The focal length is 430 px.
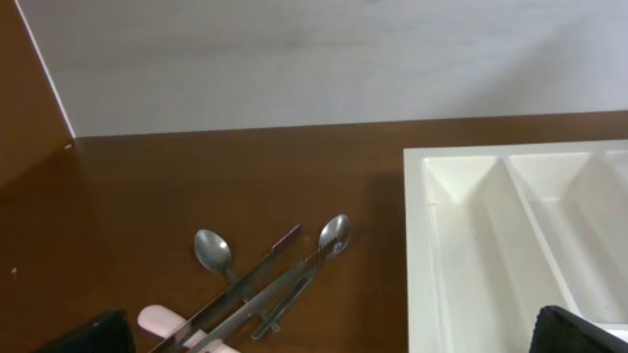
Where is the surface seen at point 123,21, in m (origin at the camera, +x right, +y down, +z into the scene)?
(-0.269, -0.219, 0.615)

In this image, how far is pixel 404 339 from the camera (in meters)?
0.286

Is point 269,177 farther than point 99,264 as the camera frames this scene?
Yes

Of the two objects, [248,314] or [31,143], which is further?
[31,143]

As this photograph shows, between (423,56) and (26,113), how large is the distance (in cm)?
57.5

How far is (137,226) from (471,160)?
350mm

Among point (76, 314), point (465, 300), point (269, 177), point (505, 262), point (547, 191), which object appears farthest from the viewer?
point (269, 177)

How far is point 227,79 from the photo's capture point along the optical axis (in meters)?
0.625

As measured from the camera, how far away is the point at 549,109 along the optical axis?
56.0 cm

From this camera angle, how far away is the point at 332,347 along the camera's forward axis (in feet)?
0.949

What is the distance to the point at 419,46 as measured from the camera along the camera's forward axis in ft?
1.821

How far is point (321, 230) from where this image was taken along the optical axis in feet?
1.334

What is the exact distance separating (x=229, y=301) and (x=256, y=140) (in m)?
0.313

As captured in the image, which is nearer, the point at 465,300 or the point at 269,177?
the point at 465,300

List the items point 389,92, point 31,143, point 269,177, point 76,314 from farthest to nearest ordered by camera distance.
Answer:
1. point 31,143
2. point 389,92
3. point 269,177
4. point 76,314

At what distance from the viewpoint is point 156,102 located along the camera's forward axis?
2.177 feet

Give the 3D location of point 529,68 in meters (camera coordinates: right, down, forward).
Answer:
(0.284, -0.142, 0.542)

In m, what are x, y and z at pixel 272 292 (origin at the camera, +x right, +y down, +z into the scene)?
(-0.033, 0.092, 0.338)

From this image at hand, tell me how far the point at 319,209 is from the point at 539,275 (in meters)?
0.220

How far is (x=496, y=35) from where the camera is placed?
532mm

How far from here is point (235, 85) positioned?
24.69 inches

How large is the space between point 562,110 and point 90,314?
59.5 centimetres

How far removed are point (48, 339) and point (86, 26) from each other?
0.466 metres
